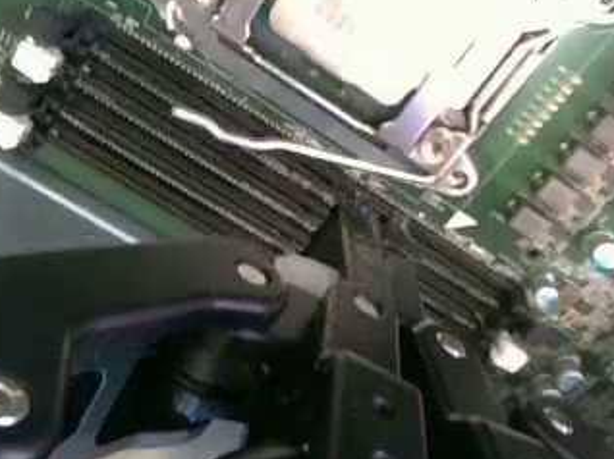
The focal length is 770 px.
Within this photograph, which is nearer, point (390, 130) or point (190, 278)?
point (190, 278)

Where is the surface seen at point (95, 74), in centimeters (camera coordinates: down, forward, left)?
(-3.9, 19.7, 5.4)

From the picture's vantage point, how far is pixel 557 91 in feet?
0.644

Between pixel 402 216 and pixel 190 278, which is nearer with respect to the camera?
pixel 190 278

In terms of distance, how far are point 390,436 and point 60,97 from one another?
0.143 meters

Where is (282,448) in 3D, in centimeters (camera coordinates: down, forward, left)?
(2.5, 8.6, 0.3)

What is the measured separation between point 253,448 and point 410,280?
0.063 meters

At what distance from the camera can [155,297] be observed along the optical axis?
9.5cm

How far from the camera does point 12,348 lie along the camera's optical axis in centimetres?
7.6

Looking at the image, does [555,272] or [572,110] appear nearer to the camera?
[572,110]

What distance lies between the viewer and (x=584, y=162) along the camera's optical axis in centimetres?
19.8

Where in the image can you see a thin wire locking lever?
(263,145)

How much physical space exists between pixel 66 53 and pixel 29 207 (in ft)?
0.145

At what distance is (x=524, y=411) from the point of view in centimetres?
11.5

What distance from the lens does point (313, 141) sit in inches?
8.12

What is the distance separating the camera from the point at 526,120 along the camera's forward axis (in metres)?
0.200

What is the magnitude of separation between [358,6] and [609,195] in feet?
0.282

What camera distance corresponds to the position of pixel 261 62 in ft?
0.631
